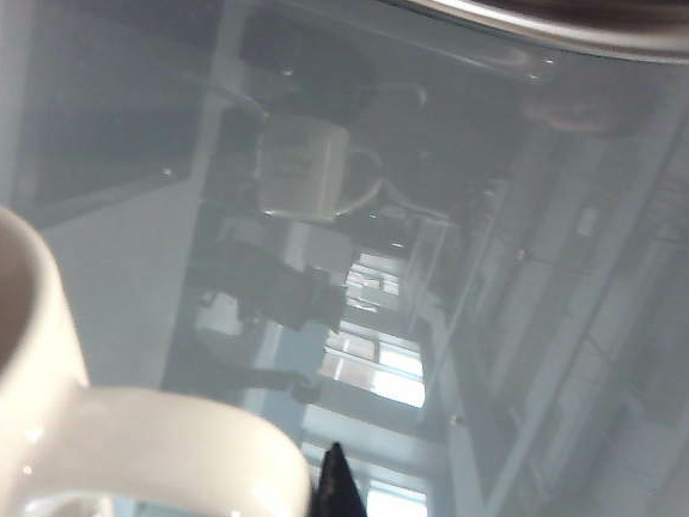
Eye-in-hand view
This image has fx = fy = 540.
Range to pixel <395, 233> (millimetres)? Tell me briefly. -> The distance from the camera to pixel <395, 233> is 333 mm.
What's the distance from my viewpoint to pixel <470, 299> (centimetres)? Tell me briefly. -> Relative to the camera, pixel <470, 299> sits at a depth of 35 cm.
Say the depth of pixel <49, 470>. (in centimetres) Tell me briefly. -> The distance from the camera to pixel <49, 470> is 6 cm.
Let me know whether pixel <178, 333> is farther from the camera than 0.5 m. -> no
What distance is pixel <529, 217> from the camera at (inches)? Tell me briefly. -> From where the picture was taken, pixel <529, 217> is about 13 in away.
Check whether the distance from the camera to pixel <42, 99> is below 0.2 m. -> no
